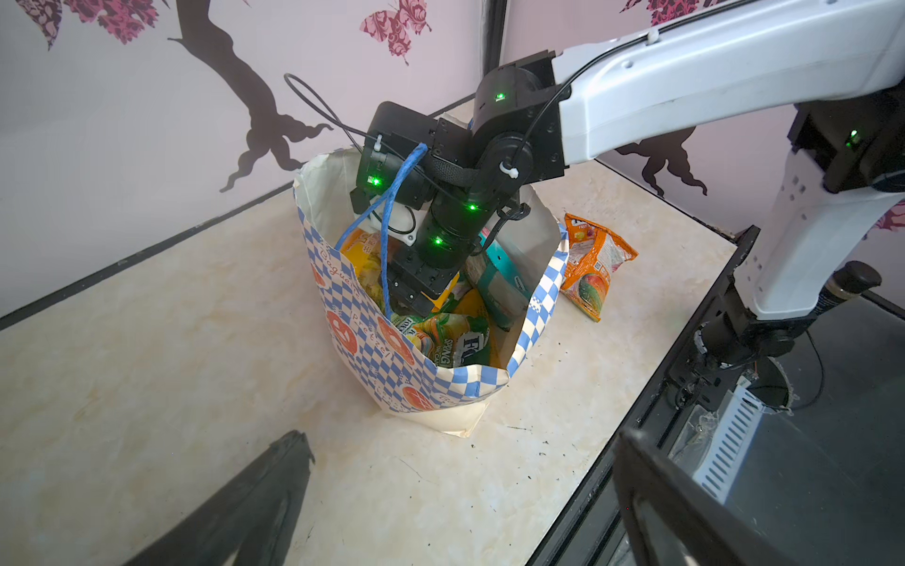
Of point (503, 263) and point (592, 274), point (592, 274) is lower.
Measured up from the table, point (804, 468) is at 0.00 m.
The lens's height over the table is 0.46 m.
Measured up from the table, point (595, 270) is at 0.05 m.
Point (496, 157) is 0.32 m above the table.
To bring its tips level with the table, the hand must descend 0.35 m.
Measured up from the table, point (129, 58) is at 0.24 m.
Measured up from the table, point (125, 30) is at 0.27 m.
